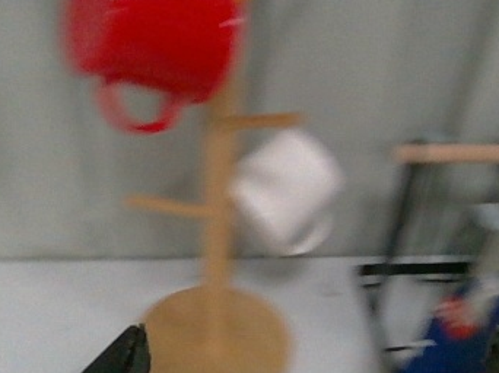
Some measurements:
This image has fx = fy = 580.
How much approach distance remains between the fingertips and the cup near 153,21? It's 20.2 centimeters.
Which way must you shift to be aligned with the cup near 153,21: left or right? Left, judging by the image.
